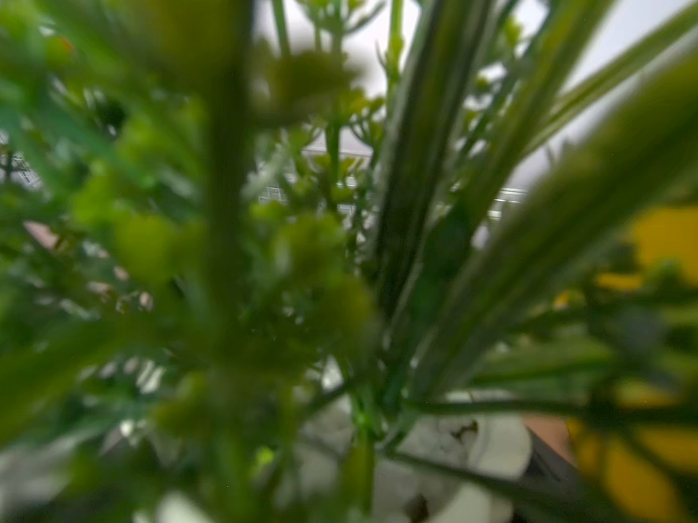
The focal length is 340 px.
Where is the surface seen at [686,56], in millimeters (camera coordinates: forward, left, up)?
(60, -57, 33)

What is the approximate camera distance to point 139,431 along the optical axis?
91mm

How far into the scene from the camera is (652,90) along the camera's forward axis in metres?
0.063

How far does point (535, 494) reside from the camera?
0.088 meters

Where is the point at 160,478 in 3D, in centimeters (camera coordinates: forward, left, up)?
(7.5, 4.2, -4.5)

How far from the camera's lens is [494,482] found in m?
0.094

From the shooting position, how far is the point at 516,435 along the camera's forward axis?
0.092 m

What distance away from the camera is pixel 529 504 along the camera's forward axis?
0.088m

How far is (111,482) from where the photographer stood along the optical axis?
0.072m

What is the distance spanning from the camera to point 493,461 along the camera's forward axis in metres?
0.146

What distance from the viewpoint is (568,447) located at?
0.694 feet
